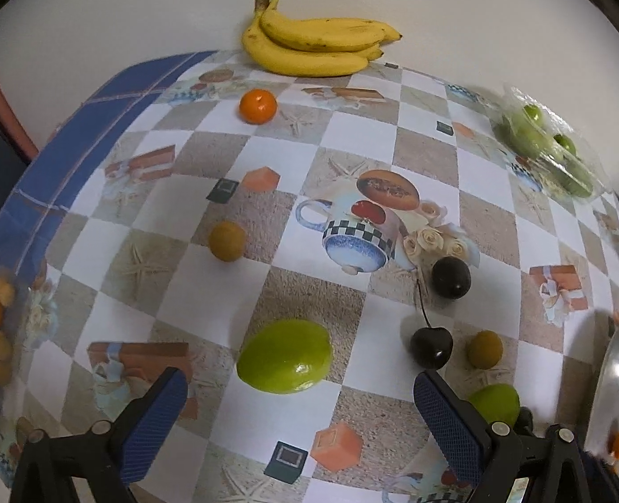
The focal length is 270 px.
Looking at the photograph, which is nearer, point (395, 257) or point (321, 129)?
point (395, 257)

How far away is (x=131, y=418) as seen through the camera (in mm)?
60

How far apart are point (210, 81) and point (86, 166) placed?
198 millimetres

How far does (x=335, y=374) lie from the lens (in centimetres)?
15.0

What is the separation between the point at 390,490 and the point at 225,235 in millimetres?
194

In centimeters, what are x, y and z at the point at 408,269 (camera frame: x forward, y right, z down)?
(18.3, 7.0, 1.1)

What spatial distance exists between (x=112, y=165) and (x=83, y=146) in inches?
4.50

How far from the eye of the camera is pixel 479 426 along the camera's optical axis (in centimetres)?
6.0

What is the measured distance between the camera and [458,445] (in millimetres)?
62

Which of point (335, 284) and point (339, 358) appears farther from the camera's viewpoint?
point (335, 284)

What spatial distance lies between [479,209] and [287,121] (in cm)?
20.0

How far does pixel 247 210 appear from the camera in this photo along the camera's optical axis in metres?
0.203

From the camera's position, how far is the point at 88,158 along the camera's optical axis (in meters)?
0.252

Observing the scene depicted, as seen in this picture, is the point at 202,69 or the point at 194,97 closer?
the point at 194,97

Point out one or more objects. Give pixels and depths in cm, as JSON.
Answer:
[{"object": "tangerine", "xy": [258, 106], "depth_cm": 22.9}, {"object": "green fruit", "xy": [285, 356], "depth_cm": 12.4}]

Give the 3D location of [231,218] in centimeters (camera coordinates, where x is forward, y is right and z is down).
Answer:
(20.0, -5.8, -2.6)

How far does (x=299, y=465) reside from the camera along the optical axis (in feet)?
0.401

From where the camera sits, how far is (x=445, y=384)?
8.6 cm
